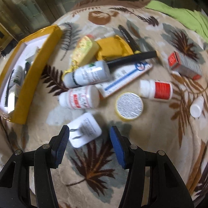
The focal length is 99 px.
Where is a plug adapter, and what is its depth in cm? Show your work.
Location: (84, 132)
Opposite edges: (75, 118), (89, 142)
Size in the image = sqrt((89 - 75)^2 + (142 - 118)^2) = 28 px
True size: about 3.9 cm
Distance = focal length * true size / size in the image = 99 * 3.9 / 28 = 13.8 cm
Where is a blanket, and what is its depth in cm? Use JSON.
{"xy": [115, 178], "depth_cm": 12.7}
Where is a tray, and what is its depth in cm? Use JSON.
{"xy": [26, 83], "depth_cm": 18.1}
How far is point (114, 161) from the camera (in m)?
0.14
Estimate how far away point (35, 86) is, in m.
0.21
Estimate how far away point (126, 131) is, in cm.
14.6
